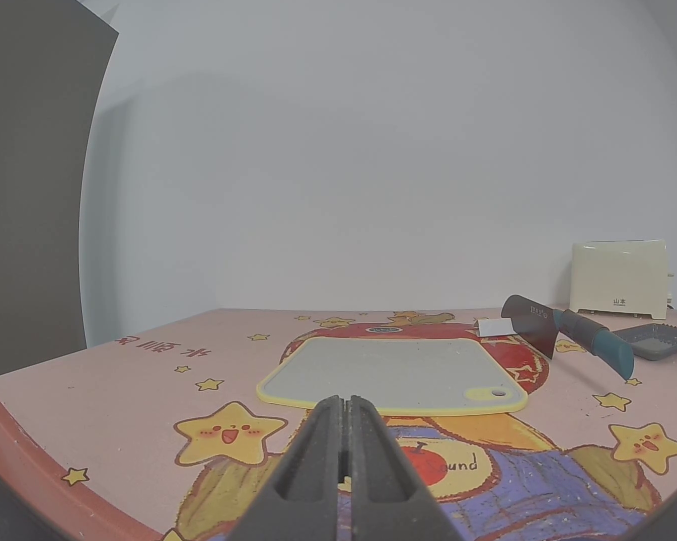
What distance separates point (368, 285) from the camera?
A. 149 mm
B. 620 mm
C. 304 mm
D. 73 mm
B.
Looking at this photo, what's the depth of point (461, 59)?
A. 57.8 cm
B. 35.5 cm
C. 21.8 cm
A.
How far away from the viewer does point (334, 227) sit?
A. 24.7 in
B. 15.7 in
A.
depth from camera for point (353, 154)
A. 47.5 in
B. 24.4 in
B.
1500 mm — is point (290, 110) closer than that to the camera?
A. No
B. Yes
B.
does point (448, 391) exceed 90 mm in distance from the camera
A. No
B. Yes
B.
